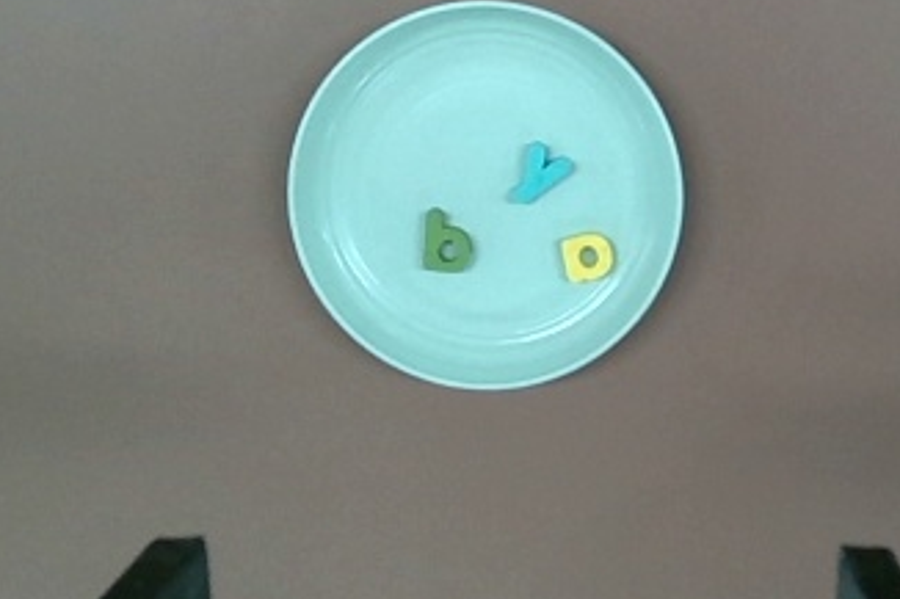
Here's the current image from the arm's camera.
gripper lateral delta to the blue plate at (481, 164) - left 4.8 cm
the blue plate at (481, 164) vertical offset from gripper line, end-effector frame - up 2.3 cm
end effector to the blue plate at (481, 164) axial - 39.7 cm
